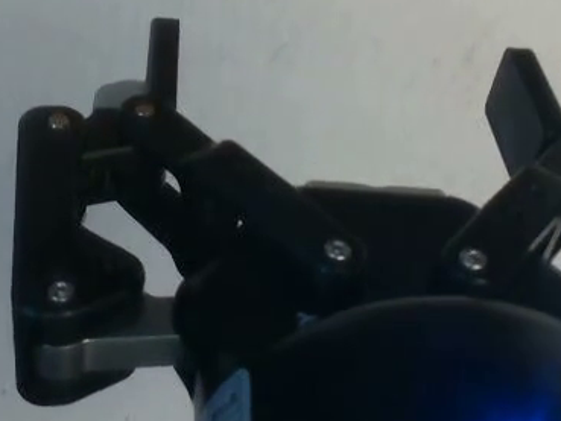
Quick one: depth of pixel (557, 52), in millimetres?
About 490 millimetres

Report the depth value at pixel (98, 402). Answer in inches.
About 24.5 inches

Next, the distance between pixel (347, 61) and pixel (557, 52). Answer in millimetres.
About 108 millimetres

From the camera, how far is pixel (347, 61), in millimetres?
About 489 millimetres

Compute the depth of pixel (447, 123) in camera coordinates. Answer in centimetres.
About 51.2 centimetres

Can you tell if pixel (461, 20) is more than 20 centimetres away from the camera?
Yes

